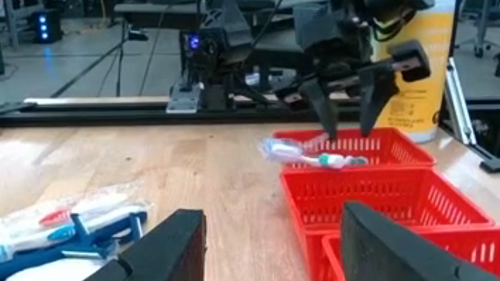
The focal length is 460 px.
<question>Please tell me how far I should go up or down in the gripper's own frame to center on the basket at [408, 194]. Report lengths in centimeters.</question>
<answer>down by 15.4</answer>
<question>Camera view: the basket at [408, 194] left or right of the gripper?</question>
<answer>right</answer>
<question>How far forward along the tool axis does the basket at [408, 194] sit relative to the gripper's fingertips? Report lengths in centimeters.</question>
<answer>31.5</answer>
